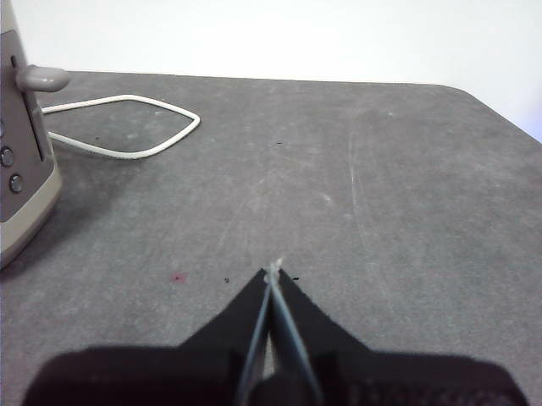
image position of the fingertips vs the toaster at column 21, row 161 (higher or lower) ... lower
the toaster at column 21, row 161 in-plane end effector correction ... 18.1cm left, then 0.1cm up
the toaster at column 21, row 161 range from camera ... 27.2cm
